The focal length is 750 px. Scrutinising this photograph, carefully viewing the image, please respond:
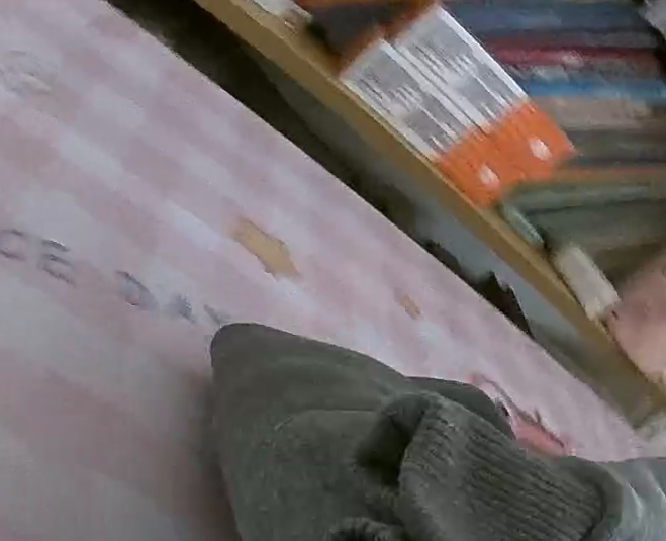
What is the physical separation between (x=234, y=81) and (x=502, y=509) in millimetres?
440

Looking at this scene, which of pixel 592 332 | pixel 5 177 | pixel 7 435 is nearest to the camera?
pixel 7 435

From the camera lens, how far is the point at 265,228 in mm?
359

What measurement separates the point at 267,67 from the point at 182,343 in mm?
300

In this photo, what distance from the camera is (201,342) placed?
0.260 meters

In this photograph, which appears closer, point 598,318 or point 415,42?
point 415,42

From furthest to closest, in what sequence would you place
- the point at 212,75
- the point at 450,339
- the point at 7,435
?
the point at 212,75 → the point at 450,339 → the point at 7,435

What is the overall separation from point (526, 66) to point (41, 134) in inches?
14.93

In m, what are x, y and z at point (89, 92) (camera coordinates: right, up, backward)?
(-0.111, 0.085, -0.327)

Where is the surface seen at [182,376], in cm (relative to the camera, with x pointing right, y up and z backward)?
(-4.9, -3.3, -24.0)

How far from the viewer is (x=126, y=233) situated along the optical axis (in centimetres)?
27.4

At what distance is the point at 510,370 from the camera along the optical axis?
48.0cm

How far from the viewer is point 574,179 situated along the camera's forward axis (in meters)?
0.594

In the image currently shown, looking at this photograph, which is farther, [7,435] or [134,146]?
[134,146]

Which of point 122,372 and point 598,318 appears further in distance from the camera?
point 598,318

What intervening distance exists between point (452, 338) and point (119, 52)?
0.251 m

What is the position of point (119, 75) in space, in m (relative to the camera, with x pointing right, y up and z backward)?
(-0.107, 0.101, -0.362)

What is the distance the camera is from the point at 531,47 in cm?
53.7

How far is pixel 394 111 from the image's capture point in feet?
1.642

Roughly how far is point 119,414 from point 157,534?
0.126 ft

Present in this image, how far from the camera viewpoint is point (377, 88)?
0.492m

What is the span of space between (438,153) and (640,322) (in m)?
0.233

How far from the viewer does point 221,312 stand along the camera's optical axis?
0.283m
